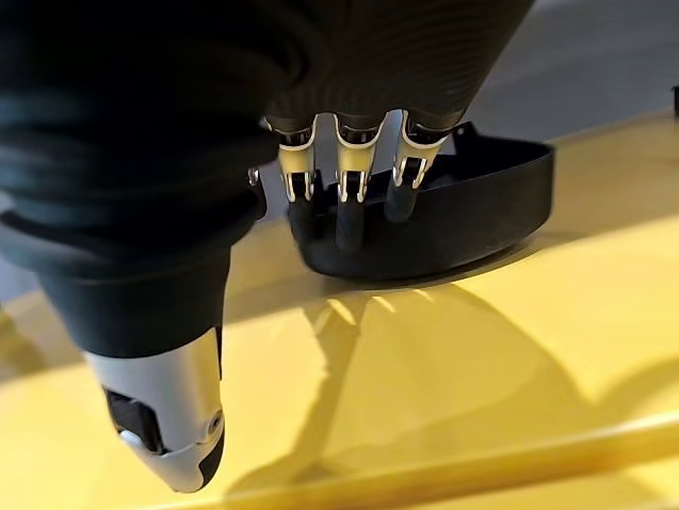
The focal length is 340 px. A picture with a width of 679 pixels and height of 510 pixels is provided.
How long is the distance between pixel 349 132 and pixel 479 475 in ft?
0.416

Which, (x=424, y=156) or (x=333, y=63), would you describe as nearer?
(x=333, y=63)

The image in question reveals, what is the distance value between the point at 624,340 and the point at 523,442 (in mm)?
55

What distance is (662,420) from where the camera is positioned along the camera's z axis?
3.41 inches

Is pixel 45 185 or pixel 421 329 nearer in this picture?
pixel 45 185

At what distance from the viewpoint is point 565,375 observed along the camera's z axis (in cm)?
10.9

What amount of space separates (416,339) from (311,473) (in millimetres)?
68

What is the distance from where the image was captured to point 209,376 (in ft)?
0.236

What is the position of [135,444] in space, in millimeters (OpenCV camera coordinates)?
(-46, 42, 72)

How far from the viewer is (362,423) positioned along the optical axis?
0.112m

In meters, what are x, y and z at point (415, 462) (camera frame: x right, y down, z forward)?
(0.021, 0.059, 0.094)

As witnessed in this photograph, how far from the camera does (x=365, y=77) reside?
2.83 inches

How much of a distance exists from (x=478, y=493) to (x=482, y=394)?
3.2 centimetres

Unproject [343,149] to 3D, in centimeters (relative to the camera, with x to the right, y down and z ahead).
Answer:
(0.2, -4.7, 15.3)

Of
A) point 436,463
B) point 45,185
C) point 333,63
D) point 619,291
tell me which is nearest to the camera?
point 45,185

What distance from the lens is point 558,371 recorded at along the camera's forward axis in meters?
0.111

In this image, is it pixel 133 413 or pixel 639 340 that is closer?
pixel 133 413

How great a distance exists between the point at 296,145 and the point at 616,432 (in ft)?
0.479

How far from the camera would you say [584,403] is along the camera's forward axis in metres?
0.098

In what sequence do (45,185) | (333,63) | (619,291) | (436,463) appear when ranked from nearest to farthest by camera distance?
(45,185) < (333,63) < (436,463) < (619,291)

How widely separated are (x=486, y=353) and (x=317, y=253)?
3.87 inches

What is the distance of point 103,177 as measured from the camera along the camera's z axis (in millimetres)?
43

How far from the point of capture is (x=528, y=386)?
4.27 inches
